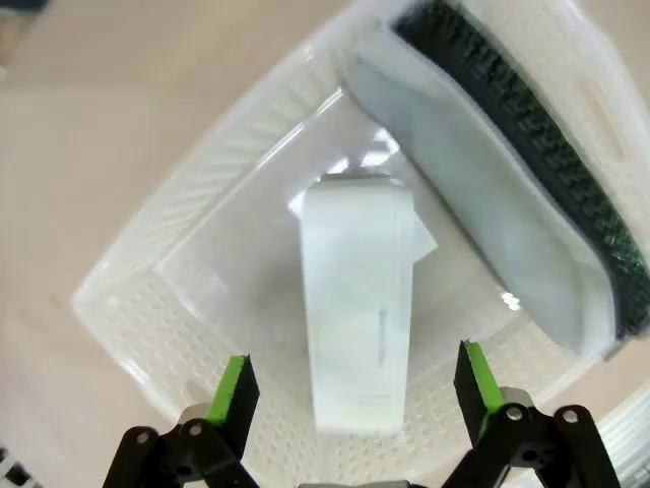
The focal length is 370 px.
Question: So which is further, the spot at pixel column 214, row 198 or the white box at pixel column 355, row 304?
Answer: The spot at pixel column 214, row 198

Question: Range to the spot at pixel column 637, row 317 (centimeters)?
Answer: About 12.0cm

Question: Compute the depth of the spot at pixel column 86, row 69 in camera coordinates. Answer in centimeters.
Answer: About 20.3cm

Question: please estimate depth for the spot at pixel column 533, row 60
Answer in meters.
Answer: About 0.183m

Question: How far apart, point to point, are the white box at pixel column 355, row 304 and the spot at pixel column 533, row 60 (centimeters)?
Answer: About 18.5cm

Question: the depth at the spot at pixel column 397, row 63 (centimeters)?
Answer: About 12.5cm

